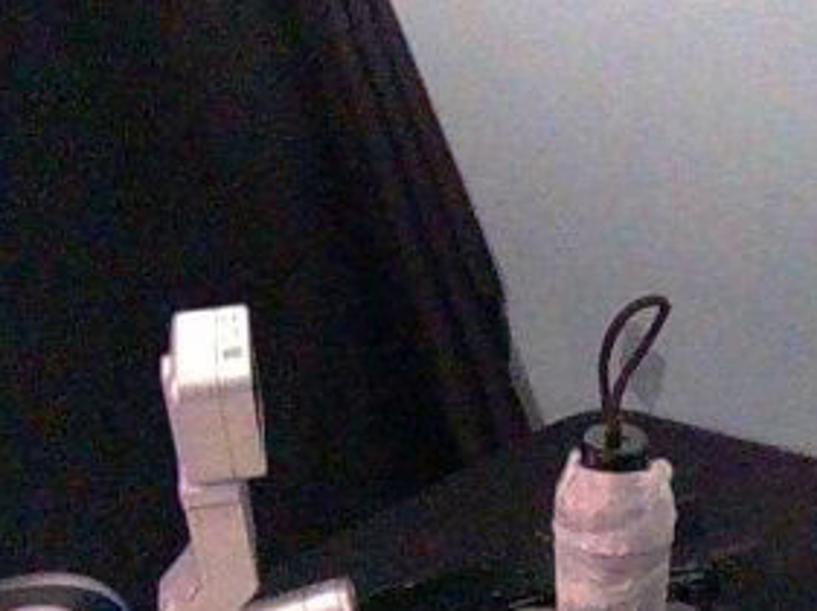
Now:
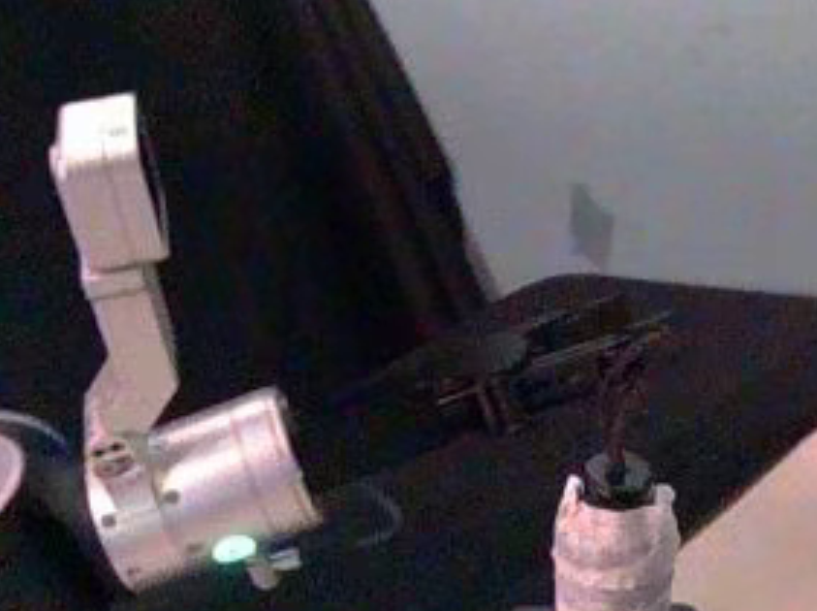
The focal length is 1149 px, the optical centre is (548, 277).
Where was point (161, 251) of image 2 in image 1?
[259, 468]
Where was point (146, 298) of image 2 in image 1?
[238, 510]
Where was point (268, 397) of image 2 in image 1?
[340, 589]
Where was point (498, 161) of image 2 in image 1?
[555, 289]
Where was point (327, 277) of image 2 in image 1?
[373, 388]
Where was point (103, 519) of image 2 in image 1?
out of view
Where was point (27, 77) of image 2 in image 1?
[100, 175]
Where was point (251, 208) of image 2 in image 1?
[305, 315]
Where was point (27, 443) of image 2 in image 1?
out of view
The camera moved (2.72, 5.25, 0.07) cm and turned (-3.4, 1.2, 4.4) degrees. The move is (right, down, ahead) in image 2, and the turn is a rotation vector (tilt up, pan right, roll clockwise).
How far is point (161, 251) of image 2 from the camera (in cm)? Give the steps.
Match in image 1: (259, 468)
Lens distortion: small
Without the rotation = (259, 468) rotated by (3.4, -1.2, -4.4) degrees = (249, 422)
Parallax in y = 422 - 251 = 171 px
Pixels from centre = 422 - 277 = 145 px
Depth = (focal length · move down - pixels from centre · move ahead) / parallax = (1149 · 5.25 - 145 · 0.07) / 171 = (6032.25 - 10.15) / 171 = 6022.1 / 171 = 35.2 cm
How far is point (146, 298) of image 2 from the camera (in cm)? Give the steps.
Match in image 1: (238, 510)
Lens distortion: small
Without the rotation = (238, 510) rotated by (3.4, -1.2, -4.4) degrees = (232, 465)
Parallax in y = 465 - 298 = 167 px
Pixels from centre = 465 - 277 = 188 px
Depth = (focal length · move down - pixels from centre · move ahead) / parallax = (1149 · 5.25 - 188 · 0.07) / 167 = (6032.25 - 13.16) / 167 = 6019.09 / 167 = 36.0 cm
